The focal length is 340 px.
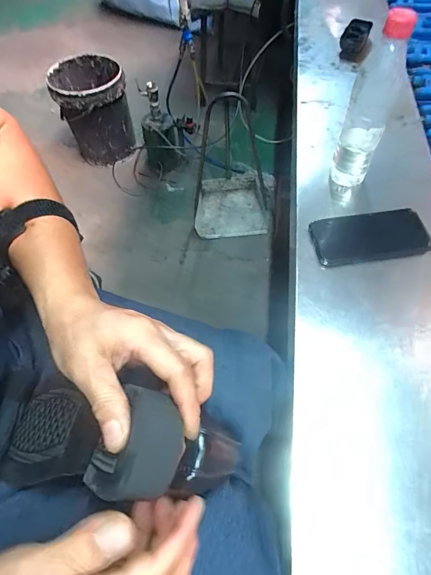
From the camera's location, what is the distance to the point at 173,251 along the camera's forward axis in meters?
1.593

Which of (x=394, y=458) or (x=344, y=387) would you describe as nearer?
(x=394, y=458)

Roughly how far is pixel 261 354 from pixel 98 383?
0.625 ft

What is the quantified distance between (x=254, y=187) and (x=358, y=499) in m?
1.549

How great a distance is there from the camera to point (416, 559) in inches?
12.02

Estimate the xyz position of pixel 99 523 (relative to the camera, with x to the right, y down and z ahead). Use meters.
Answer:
(-0.065, 0.132, 0.193)

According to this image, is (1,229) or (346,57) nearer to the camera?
(1,229)

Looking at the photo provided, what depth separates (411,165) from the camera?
23.01 inches

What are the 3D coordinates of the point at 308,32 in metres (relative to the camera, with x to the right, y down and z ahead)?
(0.246, -0.669, 0.885)

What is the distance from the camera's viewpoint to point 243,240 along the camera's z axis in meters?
1.534

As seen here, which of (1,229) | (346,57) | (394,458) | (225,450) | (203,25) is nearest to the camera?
(225,450)

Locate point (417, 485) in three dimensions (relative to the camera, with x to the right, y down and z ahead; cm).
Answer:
(20.6, 20.2, 33.8)

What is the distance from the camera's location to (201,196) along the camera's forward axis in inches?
67.12

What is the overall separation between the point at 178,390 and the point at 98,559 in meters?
0.098

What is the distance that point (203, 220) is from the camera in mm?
1650

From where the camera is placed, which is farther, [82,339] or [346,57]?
[346,57]

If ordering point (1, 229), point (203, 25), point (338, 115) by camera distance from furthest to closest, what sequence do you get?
point (203, 25), point (338, 115), point (1, 229)

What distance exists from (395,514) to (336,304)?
0.236 meters

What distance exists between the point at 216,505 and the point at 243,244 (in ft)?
4.244

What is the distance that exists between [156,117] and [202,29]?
88.8cm

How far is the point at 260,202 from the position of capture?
1.695m

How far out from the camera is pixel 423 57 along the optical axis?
33.91 inches

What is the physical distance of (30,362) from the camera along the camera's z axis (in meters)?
0.365
